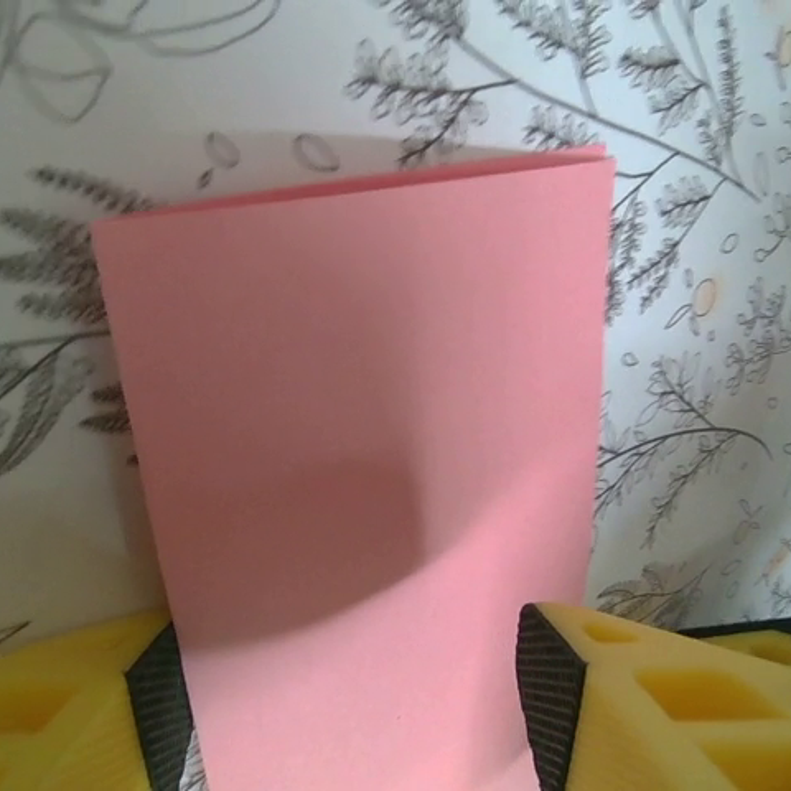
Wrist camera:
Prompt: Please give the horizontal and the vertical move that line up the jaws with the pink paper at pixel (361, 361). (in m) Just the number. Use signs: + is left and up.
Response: (-0.001, +0.037)

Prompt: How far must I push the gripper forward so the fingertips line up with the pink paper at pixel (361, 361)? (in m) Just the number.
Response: 0.014

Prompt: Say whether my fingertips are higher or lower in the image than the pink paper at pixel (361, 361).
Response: lower

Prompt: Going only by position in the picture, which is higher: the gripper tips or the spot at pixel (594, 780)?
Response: the gripper tips

